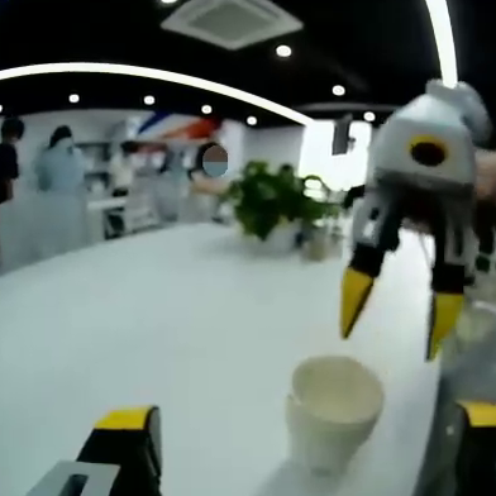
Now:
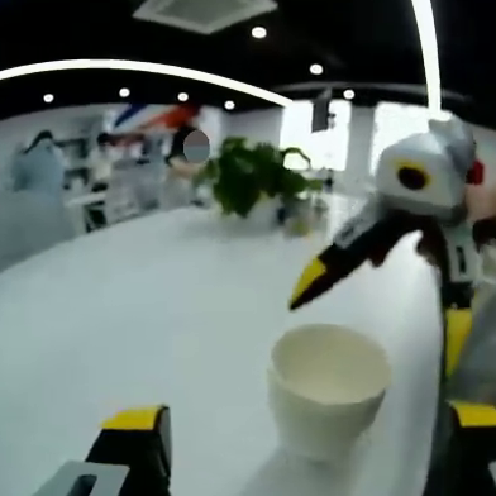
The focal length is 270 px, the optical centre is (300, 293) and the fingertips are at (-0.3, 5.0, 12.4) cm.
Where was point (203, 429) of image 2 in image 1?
[215, 439]
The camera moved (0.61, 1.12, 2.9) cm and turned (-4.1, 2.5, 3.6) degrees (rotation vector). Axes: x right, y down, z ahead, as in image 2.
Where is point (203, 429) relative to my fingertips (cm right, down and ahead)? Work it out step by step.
Match in image 1: (215, 439)
Lens distortion: too large to triangulate
Estimated depth ≈ 21.8 cm
Right of the camera ≈ -9.1 cm
Down from the camera ≈ 12.7 cm
From the fingertips = (right, down, depth) − fingertips = (-9.1, 12.7, 21.8) − (-0.3, 5.0, 12.4) = (-8.8, 7.7, 9.4) cm
If I closed now, would that point be between the fingertips? no
